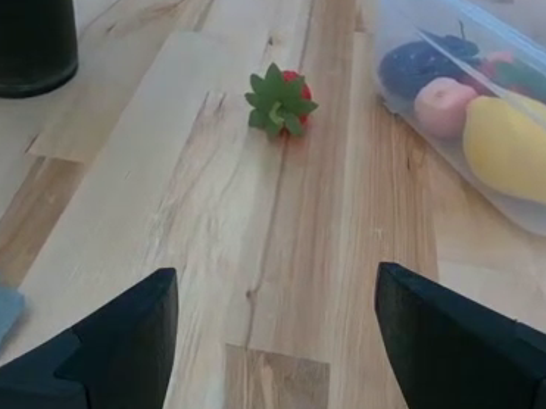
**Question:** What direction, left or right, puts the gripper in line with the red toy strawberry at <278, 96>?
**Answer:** right

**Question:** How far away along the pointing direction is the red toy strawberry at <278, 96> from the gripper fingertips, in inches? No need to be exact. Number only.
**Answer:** 6

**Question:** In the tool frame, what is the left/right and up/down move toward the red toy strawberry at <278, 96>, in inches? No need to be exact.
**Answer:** 1 to the right; 1 up

